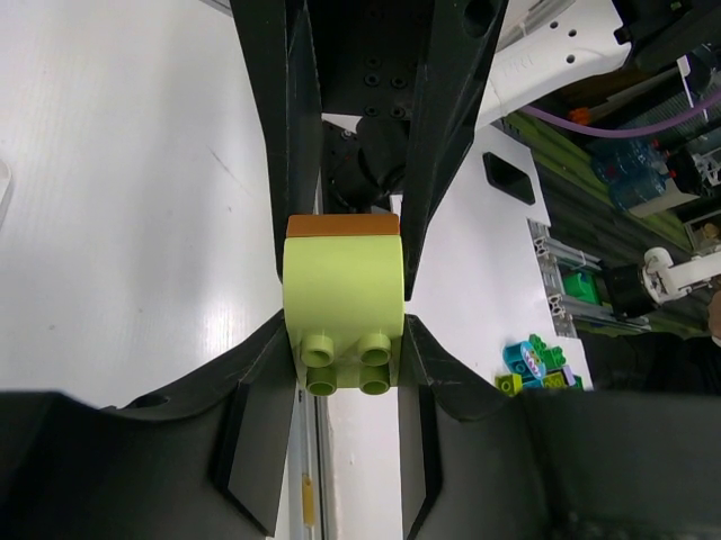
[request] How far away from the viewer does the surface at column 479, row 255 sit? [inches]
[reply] I'd estimate 28.5 in.
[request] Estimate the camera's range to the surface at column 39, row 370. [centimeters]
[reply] Roughly 31.1 cm from the viewpoint.
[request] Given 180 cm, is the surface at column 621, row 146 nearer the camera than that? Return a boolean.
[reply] False
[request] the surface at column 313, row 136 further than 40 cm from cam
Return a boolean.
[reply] False
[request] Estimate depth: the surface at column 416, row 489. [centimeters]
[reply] Estimated at 9.4 cm.
